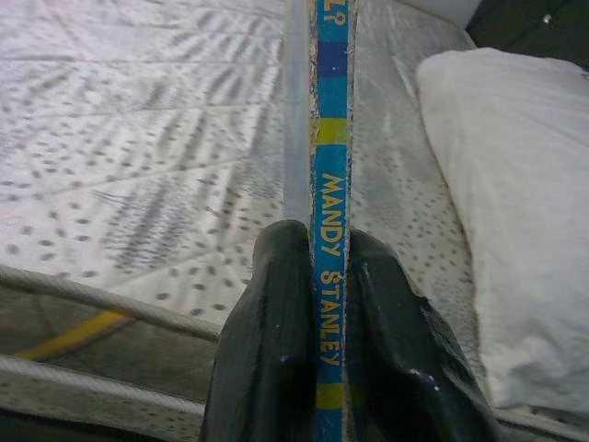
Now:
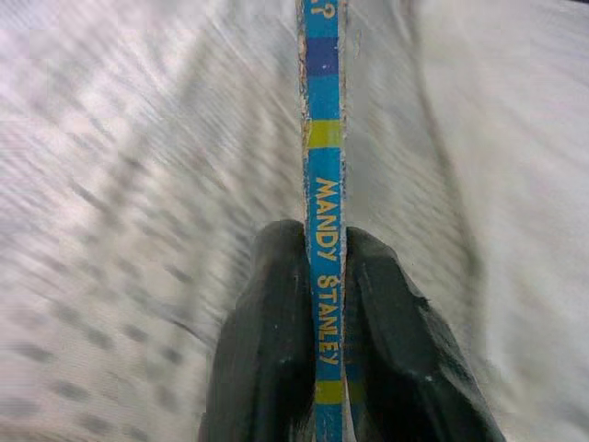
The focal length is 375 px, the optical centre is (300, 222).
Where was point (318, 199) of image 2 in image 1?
moved
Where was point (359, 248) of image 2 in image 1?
on the gripper
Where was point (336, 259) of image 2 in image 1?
moved
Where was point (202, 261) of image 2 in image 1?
hidden
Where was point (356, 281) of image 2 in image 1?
on the gripper
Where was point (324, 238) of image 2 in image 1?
moved
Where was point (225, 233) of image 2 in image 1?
hidden
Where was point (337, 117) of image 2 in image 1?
moved
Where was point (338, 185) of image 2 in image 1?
moved
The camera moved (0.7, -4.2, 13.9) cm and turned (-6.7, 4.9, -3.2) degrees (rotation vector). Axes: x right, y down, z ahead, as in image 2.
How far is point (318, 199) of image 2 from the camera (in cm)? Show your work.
In image 1: it moved, so can't triangulate
Depth by eye ≈ 7.2 cm
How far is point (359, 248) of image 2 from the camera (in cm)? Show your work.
In image 1: it moves with the camera, so can't triangulate
Depth by eye ≈ 7.7 cm
